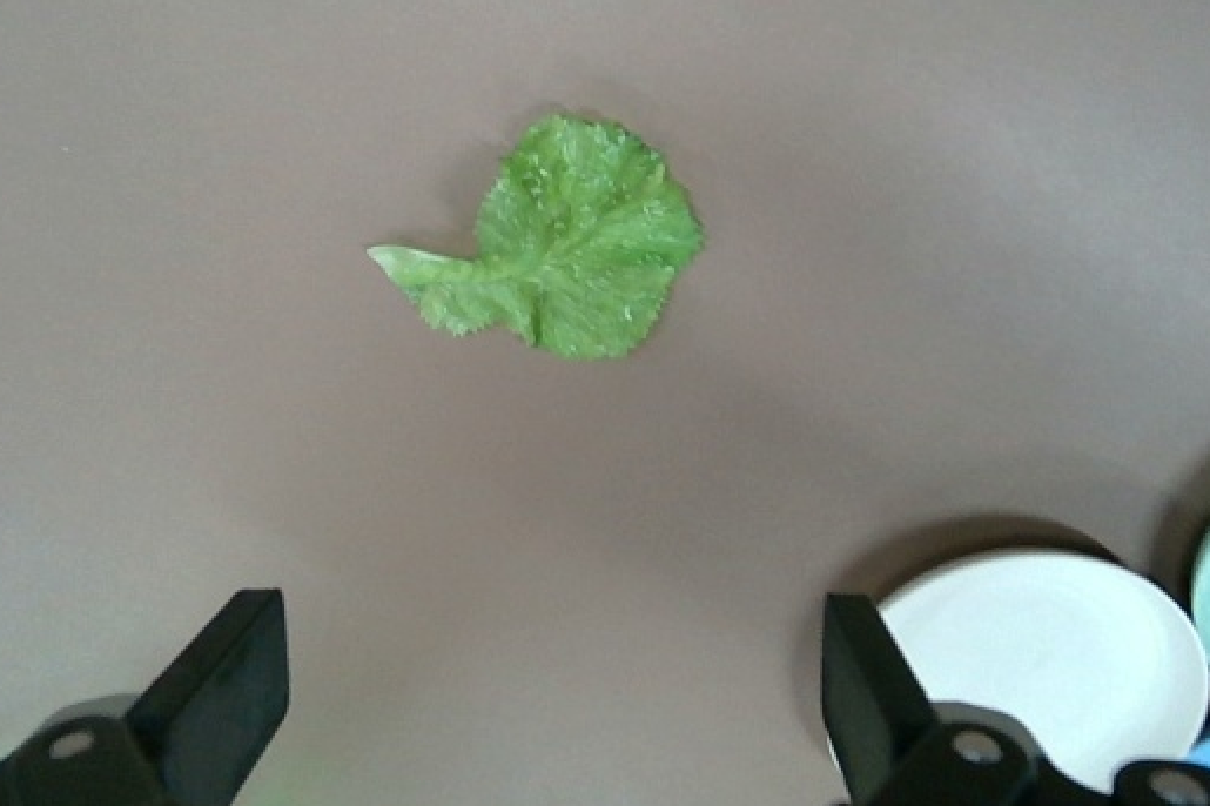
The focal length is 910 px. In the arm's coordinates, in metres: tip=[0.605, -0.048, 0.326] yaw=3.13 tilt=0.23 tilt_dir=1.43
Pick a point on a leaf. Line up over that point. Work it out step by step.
Leaf: pixel (590, 231)
Spot straight below the gripper: (607, 227)
Gap right in the picture ≈ -0.009 m
Gap up in the picture ≈ -0.002 m
Picture right, in the arm's axes = (cos(yaw), sin(yaw)) = (cos(3.13), sin(3.13)) = (-1.000, 0.012)
Picture up, in the arm's axes = (-sin(yaw), cos(yaw)) = (-0.012, -1.000)
Move = gap right × picture right + gap up × picture up = -0.009 × (-1.000, 0.012) + (-0.002) × (-0.012, -1.000) = (0.009, 0.002) m
Goal = tip + move = (0.605, -0.048) + (0.009, 0.002) = (0.614, -0.046) m
Length of the move = √(0.009² + 0.002²) = 0.009 m
Lined up before moving (within 0.02 m)? 0.009 < 0.02, so yes
